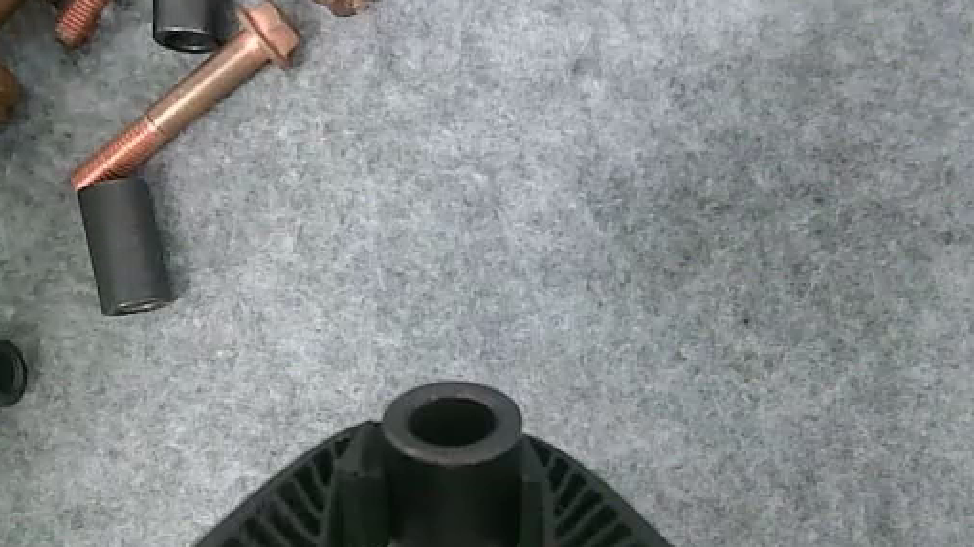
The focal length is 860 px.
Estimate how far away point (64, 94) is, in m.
0.245
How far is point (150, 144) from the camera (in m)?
0.235
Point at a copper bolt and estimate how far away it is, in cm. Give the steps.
Location: (265, 41)
Endpoints: (90, 157), (287, 21)
Span in the image = √((287 − 90)² + (157 − 21)²) = 239 px
Actual span ≈ 6.6 cm
Depth = focal length × actual span ÷ span in the image = 860 × 6.6 ÷ 239 = 23.7 cm
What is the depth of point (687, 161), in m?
0.234
